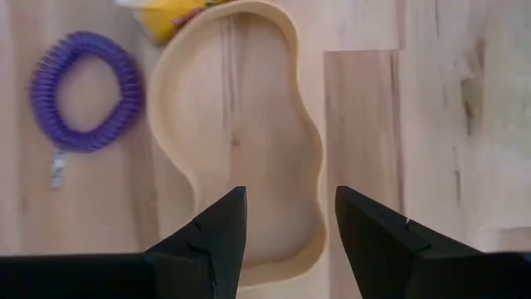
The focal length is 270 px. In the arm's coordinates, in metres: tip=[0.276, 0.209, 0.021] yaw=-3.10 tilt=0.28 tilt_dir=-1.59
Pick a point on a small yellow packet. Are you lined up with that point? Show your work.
Small yellow packet: pixel (163, 15)
Where the gripper would land: (290, 179)
Gap right in the picture ~ -0.054 m
Gap up in the picture ~ 0.072 m
Picture right, in the arm's axes = (cos(yaw), sin(yaw)) = (cos(-3.10), sin(-3.10)) = (-0.999, -0.042)
Picture up, in the arm's axes = (-sin(yaw), cos(yaw)) = (0.042, -0.999)
Move = gap right * picture right + gap up * picture up = -0.054 * (-0.999, -0.042) + 0.072 * (0.042, -0.999) = (0.057, -0.070) m
Goal = tip + move = (0.276, 0.209) + (0.057, -0.070) = (0.333, 0.139) m
Distance to move = sqrt(0.057**2 + (-0.070)**2) = 0.090 m
Lined up (within 0.02 m)? 0.090 >= 0.02, so no
